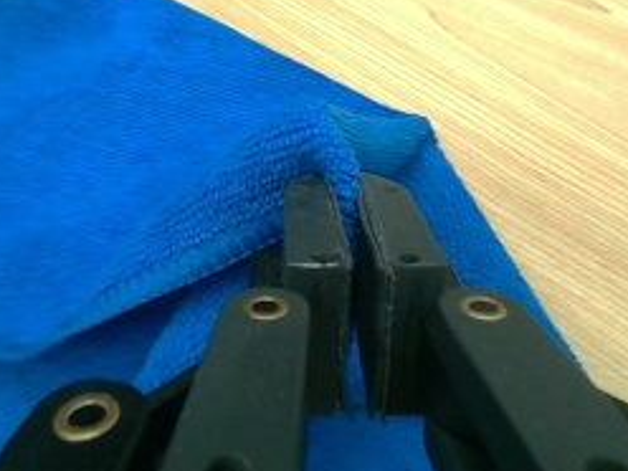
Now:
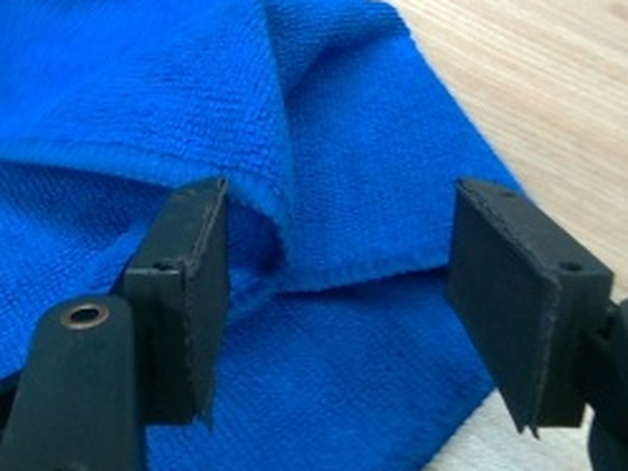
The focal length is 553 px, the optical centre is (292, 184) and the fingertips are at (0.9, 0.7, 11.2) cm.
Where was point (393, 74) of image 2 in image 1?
[423, 186]
